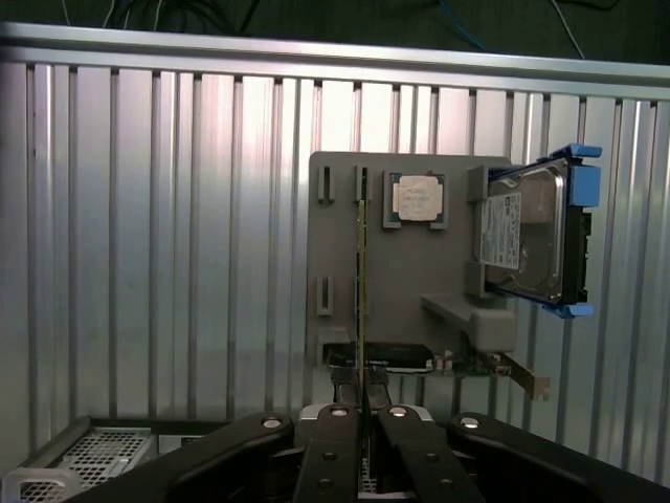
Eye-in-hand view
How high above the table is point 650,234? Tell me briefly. Relative to the table, the height of point 650,234 is 0 mm.
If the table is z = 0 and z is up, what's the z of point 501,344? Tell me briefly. Measured up from the table, point 501,344 is at 146 mm.
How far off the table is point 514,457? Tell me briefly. Relative to the table, the height of point 514,457 is 340 mm.
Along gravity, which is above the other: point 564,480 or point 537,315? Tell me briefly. The one that's higher is point 564,480.
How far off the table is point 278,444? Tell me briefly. Measured up from the table, point 278,444 is at 329 mm.
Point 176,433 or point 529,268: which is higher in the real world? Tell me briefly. The one that's higher is point 529,268.
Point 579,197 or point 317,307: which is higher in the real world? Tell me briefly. The one that's higher is point 579,197.
